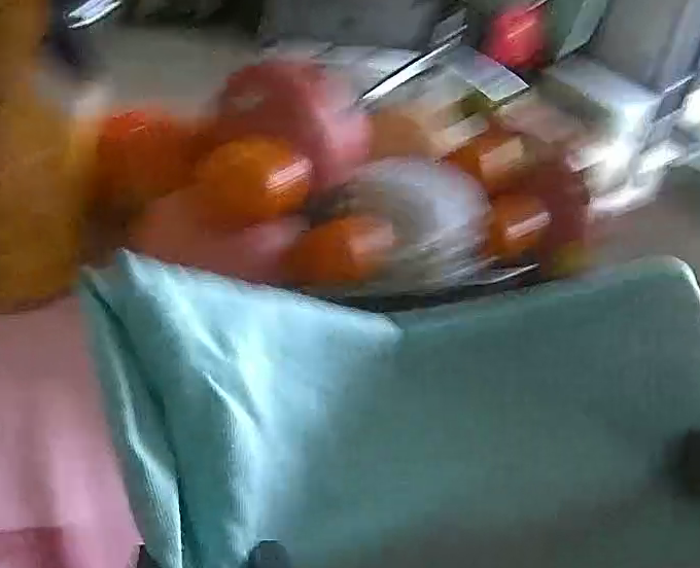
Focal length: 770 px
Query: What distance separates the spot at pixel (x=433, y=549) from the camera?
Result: It's 6.8 in away.
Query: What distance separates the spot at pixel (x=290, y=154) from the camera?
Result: It's 15.1 in away.
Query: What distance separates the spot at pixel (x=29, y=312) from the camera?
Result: It's 14.5 in away.
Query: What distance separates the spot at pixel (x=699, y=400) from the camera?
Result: It's 7.8 in away.
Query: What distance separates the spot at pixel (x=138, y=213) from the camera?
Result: It's 15.0 in away.
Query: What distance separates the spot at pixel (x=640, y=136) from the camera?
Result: It's 94.1 in away.
